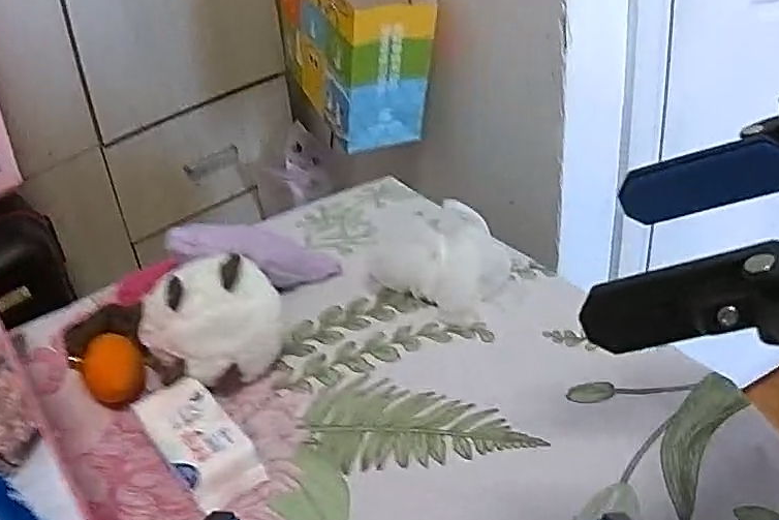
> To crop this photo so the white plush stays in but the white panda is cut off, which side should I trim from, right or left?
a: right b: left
b
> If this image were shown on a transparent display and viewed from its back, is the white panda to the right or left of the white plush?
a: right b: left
a
